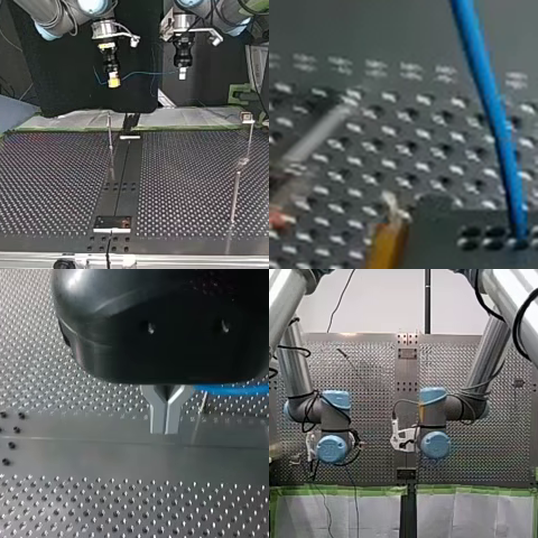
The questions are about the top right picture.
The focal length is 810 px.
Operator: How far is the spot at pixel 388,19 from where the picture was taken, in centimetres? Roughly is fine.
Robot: 45 centimetres.
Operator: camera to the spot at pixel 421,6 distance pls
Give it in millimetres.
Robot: 448 millimetres.
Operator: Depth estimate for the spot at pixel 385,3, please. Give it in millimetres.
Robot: 451 millimetres.
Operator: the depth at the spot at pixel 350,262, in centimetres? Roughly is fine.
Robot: 50 centimetres.
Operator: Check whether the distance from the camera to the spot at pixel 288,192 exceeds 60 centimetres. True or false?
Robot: False.
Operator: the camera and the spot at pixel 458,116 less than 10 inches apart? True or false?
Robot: False.
